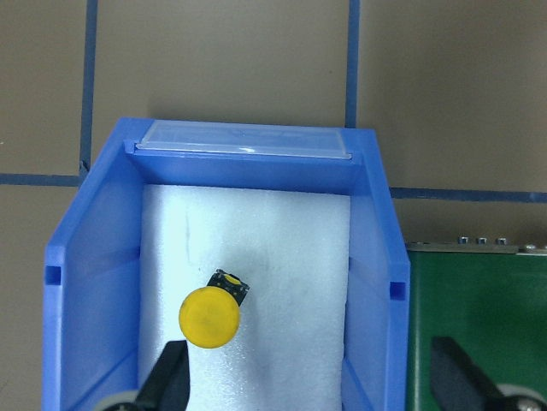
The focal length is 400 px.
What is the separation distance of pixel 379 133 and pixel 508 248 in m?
0.143

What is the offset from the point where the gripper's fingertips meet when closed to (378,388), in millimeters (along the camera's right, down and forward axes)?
(48, 49, 74)

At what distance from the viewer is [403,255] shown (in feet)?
0.734

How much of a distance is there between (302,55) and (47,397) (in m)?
0.321

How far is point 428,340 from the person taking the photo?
0.937 ft

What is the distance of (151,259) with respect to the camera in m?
0.329

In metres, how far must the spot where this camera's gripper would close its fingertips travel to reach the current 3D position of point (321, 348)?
0.179

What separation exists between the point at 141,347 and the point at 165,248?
83 millimetres

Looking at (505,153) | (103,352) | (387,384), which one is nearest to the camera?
(387,384)

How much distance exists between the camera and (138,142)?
294mm

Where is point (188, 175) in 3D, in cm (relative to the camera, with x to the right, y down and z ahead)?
(-7.0, -2.6, 31.8)

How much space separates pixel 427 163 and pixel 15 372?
421mm

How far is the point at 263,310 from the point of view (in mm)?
328

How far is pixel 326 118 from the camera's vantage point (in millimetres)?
361

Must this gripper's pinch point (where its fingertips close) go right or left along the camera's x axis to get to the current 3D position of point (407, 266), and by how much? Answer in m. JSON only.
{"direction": "right", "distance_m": 0.060}

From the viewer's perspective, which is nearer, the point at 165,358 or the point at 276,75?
the point at 165,358

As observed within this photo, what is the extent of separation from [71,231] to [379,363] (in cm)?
19.6

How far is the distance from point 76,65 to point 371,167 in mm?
282

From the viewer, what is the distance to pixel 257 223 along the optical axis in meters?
0.329

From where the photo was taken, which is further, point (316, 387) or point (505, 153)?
point (505, 153)

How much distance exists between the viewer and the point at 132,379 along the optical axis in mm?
317

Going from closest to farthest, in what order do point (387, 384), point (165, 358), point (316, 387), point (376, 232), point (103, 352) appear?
1. point (165, 358)
2. point (387, 384)
3. point (376, 232)
4. point (103, 352)
5. point (316, 387)

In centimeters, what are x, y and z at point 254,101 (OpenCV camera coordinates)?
(-2.0, -9.6, 36.1)

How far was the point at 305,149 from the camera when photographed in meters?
0.295

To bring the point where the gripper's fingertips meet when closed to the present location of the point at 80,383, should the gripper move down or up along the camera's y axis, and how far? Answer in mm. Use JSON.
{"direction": "down", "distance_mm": 51}

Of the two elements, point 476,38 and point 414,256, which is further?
point 476,38

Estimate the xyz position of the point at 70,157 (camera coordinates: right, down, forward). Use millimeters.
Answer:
(-187, -45, 361)
